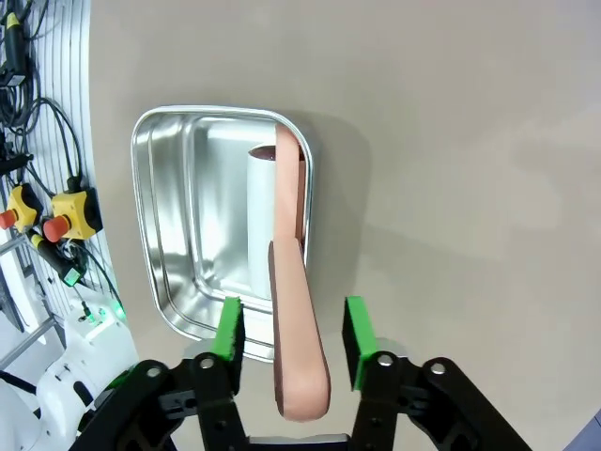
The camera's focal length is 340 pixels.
From the camera's viewpoint, the farther of the upright pink handle at x=298, y=375 and point x=412, y=133 is point x=412, y=133.
Point x=297, y=186 is at a depth of 180 millimetres.
The direct distance between the upright pink handle at x=298, y=375 and point x=482, y=350 works out to 222 millimetres.
Point x=423, y=94 and point x=581, y=262 are 175 millimetres apart.
